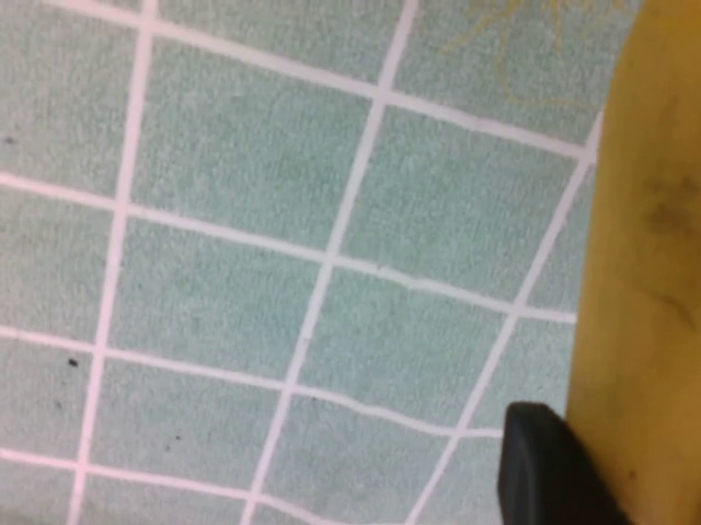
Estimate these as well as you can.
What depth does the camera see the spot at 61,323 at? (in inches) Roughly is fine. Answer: 6 inches
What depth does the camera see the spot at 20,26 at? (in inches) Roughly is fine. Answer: 5 inches
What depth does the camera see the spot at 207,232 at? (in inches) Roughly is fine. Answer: 6 inches
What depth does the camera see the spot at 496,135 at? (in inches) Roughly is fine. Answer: 6 inches
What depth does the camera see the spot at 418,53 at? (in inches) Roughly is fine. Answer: 5 inches
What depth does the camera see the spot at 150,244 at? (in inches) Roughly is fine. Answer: 6 inches
